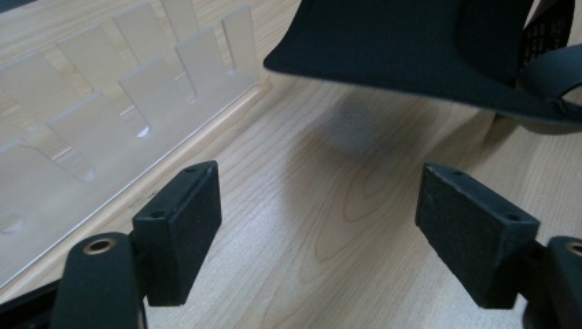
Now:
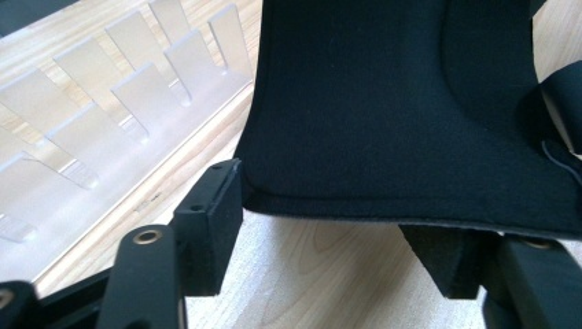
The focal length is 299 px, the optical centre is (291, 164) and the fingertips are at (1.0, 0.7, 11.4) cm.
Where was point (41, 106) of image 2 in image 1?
[37, 89]
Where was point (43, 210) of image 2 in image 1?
[32, 200]
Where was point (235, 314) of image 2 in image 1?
[232, 321]
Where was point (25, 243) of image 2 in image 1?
[11, 234]
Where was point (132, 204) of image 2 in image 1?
[126, 200]
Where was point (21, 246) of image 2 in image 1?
[6, 237]
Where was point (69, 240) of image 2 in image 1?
[58, 234]
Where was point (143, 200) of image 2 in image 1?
[139, 197]
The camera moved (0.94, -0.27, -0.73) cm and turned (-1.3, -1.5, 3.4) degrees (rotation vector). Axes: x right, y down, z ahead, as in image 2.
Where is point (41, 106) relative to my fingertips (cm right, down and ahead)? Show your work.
Match in image 1: (37, 89)
Lens distortion: small
Corrected for the turn = (37, 89) rotated by (1.3, 1.5, -3.4) degrees = (45, 98)
Parallax in y = 98 - 106 = -8 px, too small to triangulate
Estimated depth ~ 17.4 cm
Right of the camera ~ -14.7 cm
Down from the camera ~ -3.5 cm
From the fingertips = (right, down, depth) - fingertips = (-14.7, -3.5, 17.4) - (1.0, 0.7, 11.4) = (-15.7, -4.2, 6.0) cm
Would closing now pinch that exact spot? no
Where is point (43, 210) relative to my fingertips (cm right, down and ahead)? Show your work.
Match in image 1: (32, 200)
Lens distortion: small
Corrected for the turn = (32, 200) rotated by (1.3, 1.5, -3.4) degrees = (48, 207)
Parallax in x = 48 - 43 = 5 px, too small to triangulate
Estimated depth ~ 17.3 cm
Right of the camera ~ -14.5 cm
Down from the camera ~ 2.7 cm
From the fingertips = (right, down, depth) - fingertips = (-14.5, 2.7, 17.3) - (1.0, 0.7, 11.4) = (-15.5, 2.0, 5.9) cm
Would closing now pinch that exact spot? no
